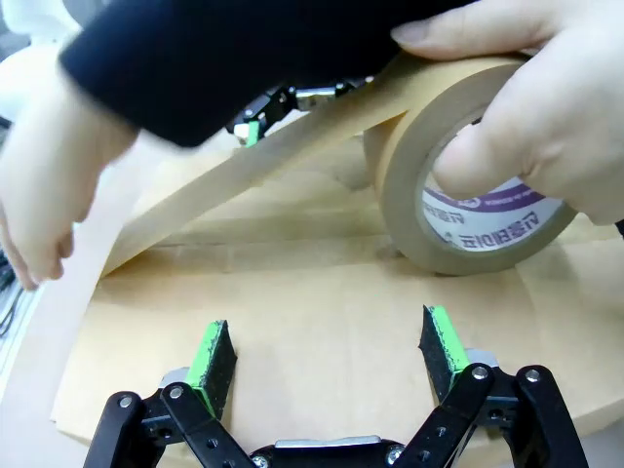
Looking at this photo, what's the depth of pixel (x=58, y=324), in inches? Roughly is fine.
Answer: 12 inches
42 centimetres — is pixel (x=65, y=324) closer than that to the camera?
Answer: yes
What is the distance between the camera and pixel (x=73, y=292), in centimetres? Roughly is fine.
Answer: 33 centimetres
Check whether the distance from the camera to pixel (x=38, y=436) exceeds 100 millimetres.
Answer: yes
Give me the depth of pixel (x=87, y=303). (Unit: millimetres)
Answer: 319 millimetres
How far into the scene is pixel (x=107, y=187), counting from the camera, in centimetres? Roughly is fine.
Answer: 48 centimetres
